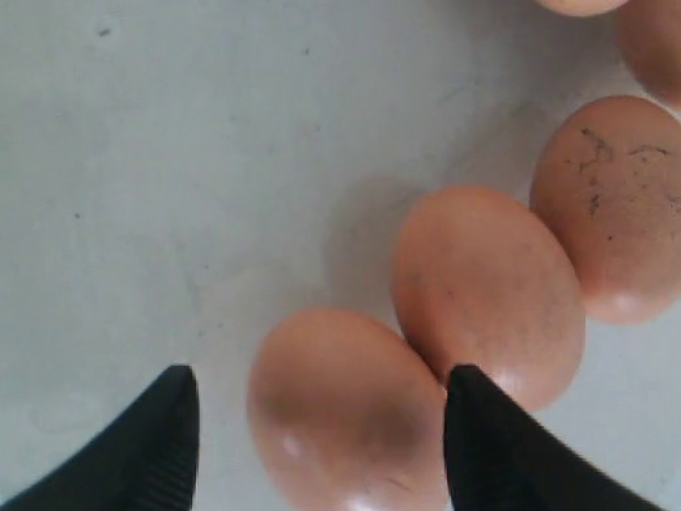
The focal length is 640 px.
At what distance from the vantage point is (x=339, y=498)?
0.417 ft

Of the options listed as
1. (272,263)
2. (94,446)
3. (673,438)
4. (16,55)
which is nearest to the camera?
(94,446)

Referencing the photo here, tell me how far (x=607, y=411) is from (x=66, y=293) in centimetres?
17.4

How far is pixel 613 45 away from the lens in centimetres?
19.6

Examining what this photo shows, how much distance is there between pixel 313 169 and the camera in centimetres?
16.4

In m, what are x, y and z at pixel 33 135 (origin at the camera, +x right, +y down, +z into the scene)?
(-0.066, -0.026, 0.137)

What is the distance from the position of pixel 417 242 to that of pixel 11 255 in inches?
3.50

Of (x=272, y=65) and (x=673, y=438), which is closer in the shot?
(x=272, y=65)

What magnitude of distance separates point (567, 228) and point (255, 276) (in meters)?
0.078

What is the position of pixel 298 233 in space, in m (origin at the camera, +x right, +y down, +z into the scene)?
(-0.011, -0.006, 0.165)

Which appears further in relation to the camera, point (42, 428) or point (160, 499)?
point (42, 428)

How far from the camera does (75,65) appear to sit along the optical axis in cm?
13.8

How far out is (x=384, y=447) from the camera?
0.127 m

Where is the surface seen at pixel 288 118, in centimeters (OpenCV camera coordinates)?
(-1.3, -3.4, 15.9)

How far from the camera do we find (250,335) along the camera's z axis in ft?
0.539

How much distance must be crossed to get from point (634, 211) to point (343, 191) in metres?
0.070

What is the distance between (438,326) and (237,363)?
0.054 m

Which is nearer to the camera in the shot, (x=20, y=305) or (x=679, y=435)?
(x=20, y=305)

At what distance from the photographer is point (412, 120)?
0.173m

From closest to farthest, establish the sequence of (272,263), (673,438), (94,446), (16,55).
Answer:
(94,446), (16,55), (272,263), (673,438)

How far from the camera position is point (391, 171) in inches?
6.83

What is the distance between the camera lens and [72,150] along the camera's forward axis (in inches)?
5.54

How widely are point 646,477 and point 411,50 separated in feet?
0.568
